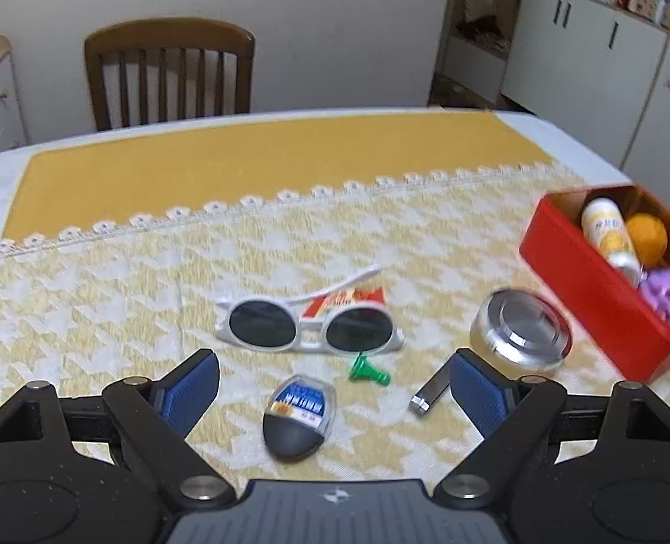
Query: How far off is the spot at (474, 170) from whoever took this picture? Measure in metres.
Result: 0.509
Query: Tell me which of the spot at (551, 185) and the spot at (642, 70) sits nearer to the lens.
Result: spot at (551, 185)
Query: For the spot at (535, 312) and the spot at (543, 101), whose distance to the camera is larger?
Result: spot at (543, 101)
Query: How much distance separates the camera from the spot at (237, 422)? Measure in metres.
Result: 0.249
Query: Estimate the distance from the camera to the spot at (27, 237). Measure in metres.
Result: 0.338
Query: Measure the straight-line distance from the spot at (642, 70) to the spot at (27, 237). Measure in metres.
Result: 2.365
